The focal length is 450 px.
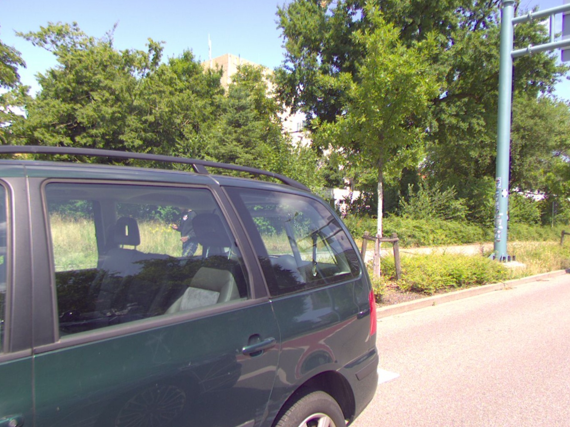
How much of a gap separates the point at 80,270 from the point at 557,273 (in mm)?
14480

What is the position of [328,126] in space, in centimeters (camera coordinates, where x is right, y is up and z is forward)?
(79, 160, 877)

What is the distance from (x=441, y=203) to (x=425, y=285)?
1735cm

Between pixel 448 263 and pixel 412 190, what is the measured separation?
1405cm

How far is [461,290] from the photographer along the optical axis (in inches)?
376

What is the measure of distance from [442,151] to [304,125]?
1355 inches

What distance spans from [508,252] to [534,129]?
26003 mm

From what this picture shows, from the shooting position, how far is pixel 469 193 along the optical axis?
94.8 ft

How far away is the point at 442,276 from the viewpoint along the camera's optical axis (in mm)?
9569

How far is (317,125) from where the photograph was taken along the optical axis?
28.7 feet

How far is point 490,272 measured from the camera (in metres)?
11.1

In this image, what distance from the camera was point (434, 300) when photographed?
28.2 ft

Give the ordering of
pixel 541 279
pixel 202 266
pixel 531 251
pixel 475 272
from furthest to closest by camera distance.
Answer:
pixel 531 251
pixel 541 279
pixel 475 272
pixel 202 266

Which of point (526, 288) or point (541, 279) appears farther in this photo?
point (541, 279)

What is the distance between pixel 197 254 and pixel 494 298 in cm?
775

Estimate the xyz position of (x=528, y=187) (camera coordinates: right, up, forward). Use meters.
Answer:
(21.39, 2.20, 43.00)

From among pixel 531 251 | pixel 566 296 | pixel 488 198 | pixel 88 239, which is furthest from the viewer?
pixel 488 198

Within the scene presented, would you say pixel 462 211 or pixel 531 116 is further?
pixel 531 116

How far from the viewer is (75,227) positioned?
169 centimetres

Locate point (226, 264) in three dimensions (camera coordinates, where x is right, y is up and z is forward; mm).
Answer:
(-508, -422, 3753)

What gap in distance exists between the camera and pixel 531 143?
120ft

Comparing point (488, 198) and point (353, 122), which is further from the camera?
point (488, 198)

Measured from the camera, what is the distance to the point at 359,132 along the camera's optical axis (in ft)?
29.1
